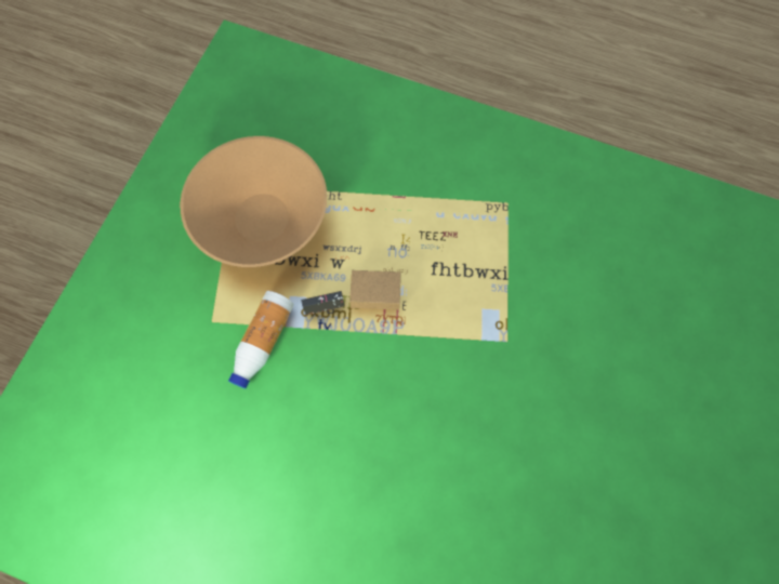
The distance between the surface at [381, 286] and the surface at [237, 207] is 28.9 cm.
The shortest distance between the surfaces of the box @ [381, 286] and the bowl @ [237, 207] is 8.1 cm.
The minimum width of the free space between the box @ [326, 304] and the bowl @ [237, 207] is 6.7 cm.
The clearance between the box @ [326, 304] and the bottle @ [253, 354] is 1.4 cm.
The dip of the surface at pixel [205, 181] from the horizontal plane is 46°.
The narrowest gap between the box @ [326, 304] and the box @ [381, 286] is 1.0 cm.
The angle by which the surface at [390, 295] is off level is 0°.
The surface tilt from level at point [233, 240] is 44°.
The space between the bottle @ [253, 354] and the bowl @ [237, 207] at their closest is 4.3 cm.
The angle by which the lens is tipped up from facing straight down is 19°.
